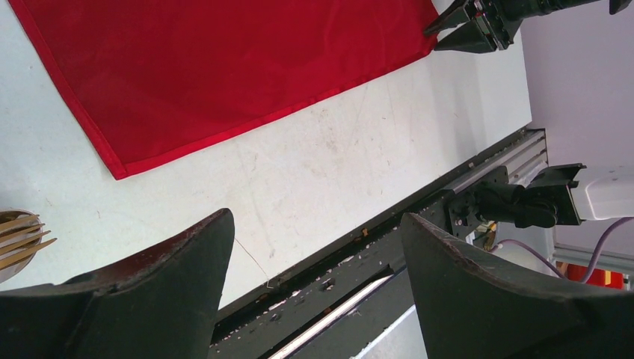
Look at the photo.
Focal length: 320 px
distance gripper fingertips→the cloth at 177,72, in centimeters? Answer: About 20.1 centimeters
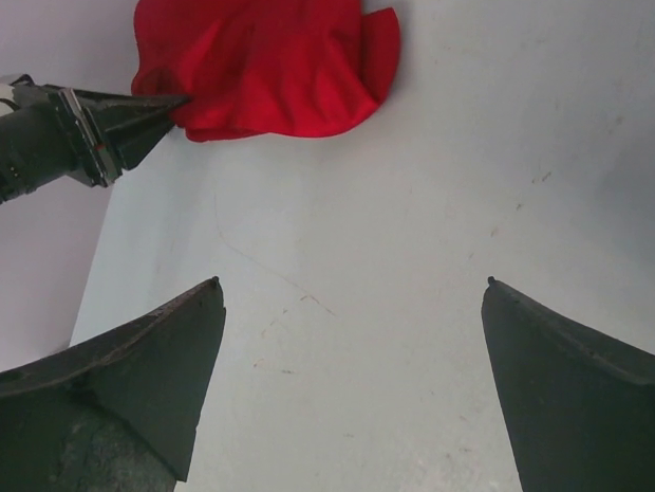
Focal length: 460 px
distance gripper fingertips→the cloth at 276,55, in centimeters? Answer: About 18.1 centimeters
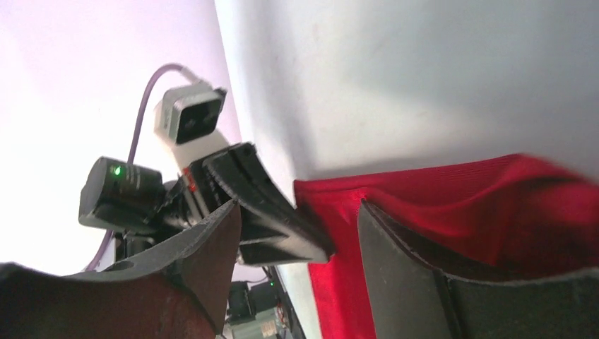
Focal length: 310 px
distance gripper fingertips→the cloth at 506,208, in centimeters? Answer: About 8.8 centimeters
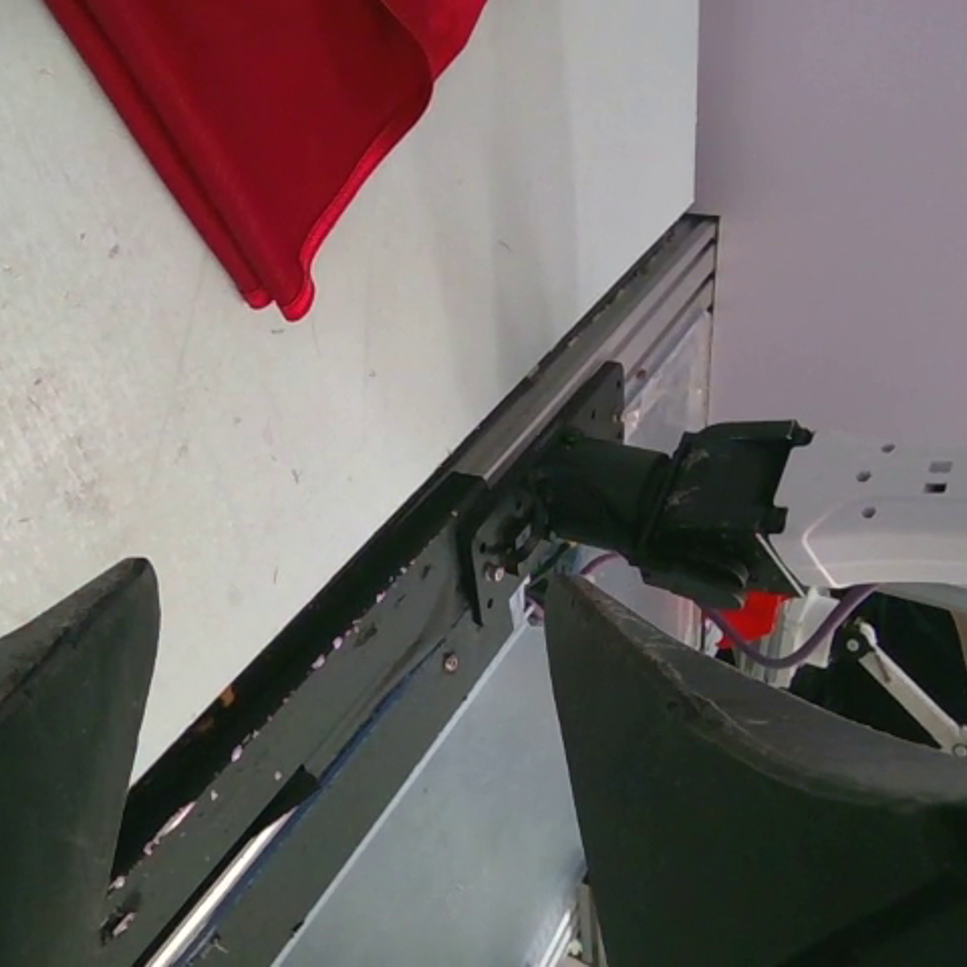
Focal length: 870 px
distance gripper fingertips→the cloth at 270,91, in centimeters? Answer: About 19.1 centimeters
